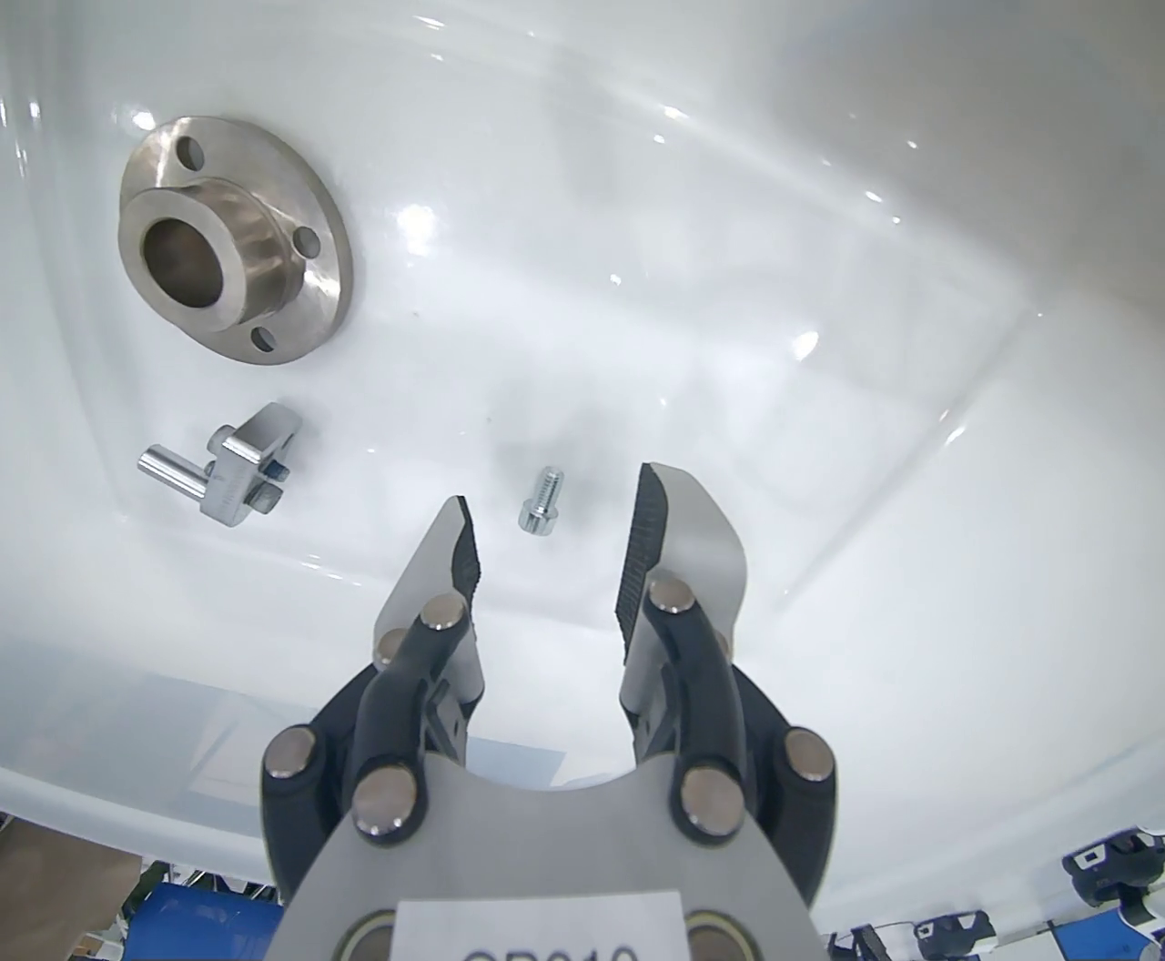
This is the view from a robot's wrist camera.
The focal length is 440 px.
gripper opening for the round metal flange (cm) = 6.3
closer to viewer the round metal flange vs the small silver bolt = round metal flange
